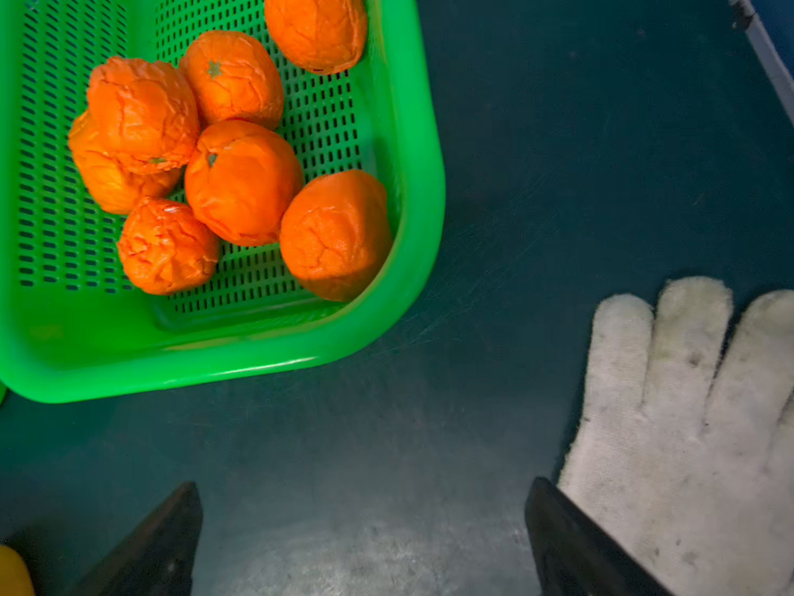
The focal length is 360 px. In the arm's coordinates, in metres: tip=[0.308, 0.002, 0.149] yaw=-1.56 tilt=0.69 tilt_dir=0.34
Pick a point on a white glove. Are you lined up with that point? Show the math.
White glove: at (709, 418)
Going straight down, the gripper lands at: (413, 430)
Offset right in the picture ≈ 0.150 m
Offset up in the picture ≈ 0.013 m
Picture right, in the arm's axes = (cos(yaw), sin(yaw)) = (cos(-1.56), sin(-1.56)) = (0.011, -1.000)
Picture up, in the arm's axes = (-sin(yaw), cos(yaw)) = (1.000, 0.011)
Move = offset right × picture right + offset up × picture up = 0.150 × (0.011, -1.000) + 0.013 × (1.000, 0.011) = (0.015, -0.150) m
New position = tip + move = (0.308, 0.002) + (0.015, -0.150) = (0.323, -0.148) m
Length of the move = √(0.015² + (-0.150)²) = 0.151 m
Lined up (within 0.02 m)? 0.151 ≥ 0.02, so no
